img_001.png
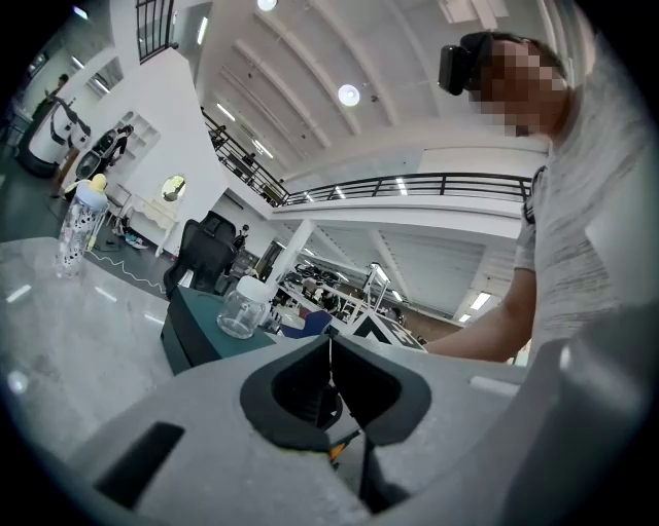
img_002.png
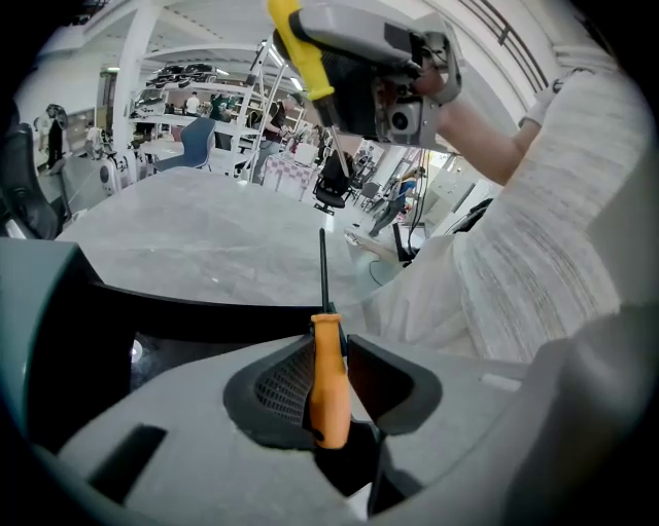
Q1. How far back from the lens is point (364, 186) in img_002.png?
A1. 10.6 feet.

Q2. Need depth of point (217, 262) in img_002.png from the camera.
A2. 0.8 feet.

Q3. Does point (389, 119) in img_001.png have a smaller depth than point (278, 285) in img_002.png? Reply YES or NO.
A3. NO.

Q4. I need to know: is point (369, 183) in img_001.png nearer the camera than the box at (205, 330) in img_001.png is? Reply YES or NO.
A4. NO.

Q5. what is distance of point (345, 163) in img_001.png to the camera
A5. 15.6 feet.

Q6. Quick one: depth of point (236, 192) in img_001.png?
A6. 13.7 feet.

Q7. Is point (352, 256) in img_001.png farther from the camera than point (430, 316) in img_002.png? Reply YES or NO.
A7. YES.

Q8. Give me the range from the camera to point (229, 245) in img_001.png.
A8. 3.7 feet.

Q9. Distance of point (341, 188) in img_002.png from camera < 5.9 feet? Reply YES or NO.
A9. NO.

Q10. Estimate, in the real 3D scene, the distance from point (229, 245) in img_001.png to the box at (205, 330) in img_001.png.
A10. 3.7 feet.

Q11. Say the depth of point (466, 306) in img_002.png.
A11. 0.5 feet.

